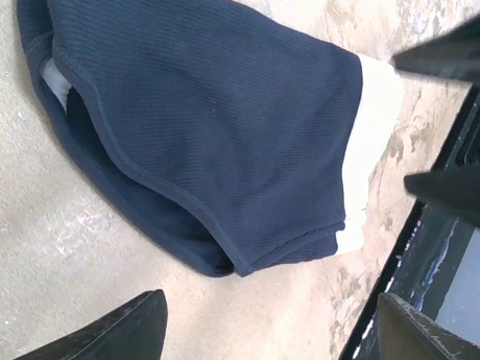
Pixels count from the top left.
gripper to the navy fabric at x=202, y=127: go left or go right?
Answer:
I'd say left.
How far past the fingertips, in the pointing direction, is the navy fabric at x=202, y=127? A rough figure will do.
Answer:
Looks like 11cm.
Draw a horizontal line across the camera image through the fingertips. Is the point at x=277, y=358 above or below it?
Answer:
The point at x=277, y=358 appears below the fingertips in the camera image.
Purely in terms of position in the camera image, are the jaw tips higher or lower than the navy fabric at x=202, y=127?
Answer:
The jaw tips are lower in the camera image.
